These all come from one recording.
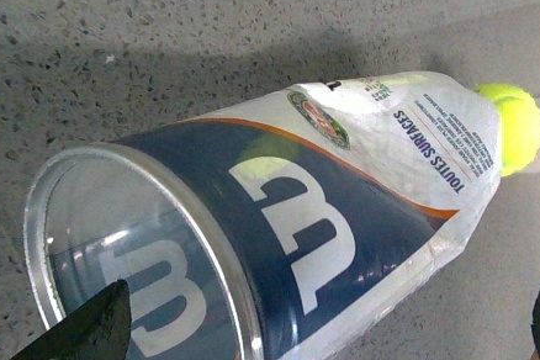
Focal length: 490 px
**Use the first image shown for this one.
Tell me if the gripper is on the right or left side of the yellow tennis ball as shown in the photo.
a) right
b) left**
b) left

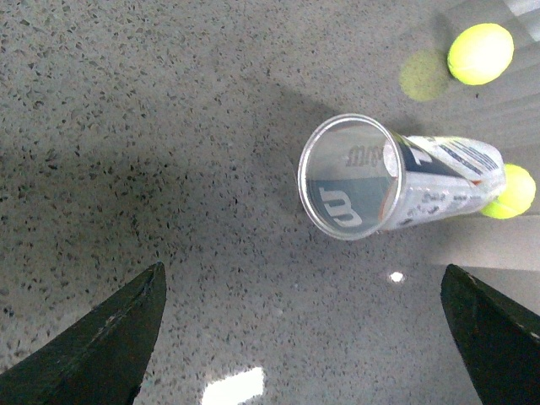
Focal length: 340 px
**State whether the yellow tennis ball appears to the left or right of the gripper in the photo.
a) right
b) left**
a) right

